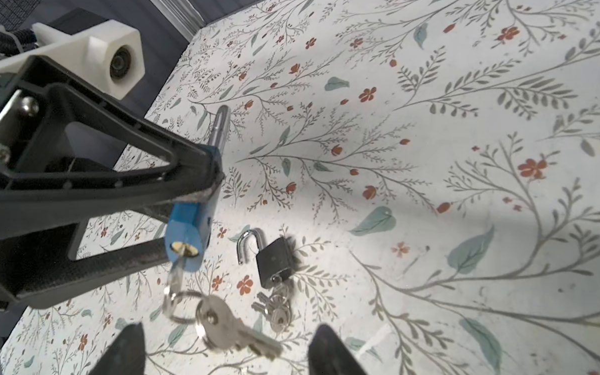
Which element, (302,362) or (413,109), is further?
(413,109)

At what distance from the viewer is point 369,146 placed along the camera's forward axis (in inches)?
11.97

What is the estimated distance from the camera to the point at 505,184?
0.24 meters

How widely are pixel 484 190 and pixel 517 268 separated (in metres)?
0.05

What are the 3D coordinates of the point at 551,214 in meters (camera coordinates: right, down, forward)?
(0.131, 0.011, 0.218)

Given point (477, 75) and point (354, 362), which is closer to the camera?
point (354, 362)

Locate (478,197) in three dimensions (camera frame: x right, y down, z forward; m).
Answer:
(0.107, 0.004, 0.241)

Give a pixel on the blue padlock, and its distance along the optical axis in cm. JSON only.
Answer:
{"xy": [186, 234], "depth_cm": 11.4}

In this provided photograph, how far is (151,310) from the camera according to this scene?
351 millimetres

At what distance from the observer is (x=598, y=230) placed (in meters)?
0.20

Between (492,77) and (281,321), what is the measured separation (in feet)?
0.75

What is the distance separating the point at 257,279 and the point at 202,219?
195mm

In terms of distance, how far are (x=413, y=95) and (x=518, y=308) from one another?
0.17 meters

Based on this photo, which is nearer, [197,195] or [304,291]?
[197,195]

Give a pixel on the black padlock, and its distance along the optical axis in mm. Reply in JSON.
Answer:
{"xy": [276, 261], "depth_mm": 282}

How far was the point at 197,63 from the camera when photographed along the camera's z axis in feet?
2.06

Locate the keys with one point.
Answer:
[225, 329]

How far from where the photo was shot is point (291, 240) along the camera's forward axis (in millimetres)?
300

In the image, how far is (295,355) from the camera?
0.25m

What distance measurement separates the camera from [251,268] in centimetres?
30.9
